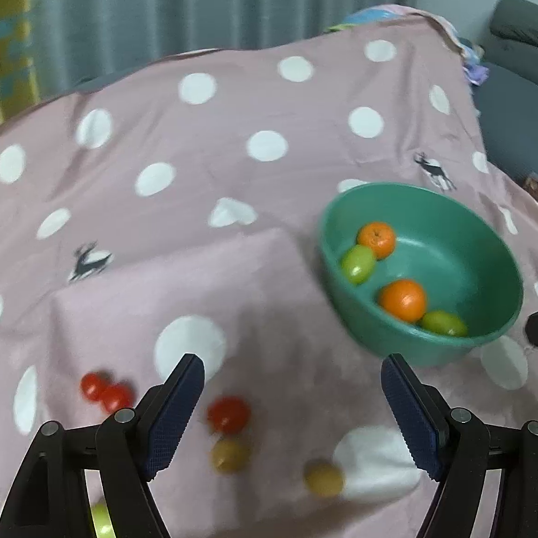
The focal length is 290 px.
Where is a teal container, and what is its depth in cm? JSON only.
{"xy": [448, 249], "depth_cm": 31.4}
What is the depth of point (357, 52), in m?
0.458
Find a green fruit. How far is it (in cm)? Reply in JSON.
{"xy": [357, 264], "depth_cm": 27.8}
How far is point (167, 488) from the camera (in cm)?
16.1
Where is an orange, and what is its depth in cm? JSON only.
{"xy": [403, 297], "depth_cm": 24.0}
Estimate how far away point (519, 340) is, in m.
0.250
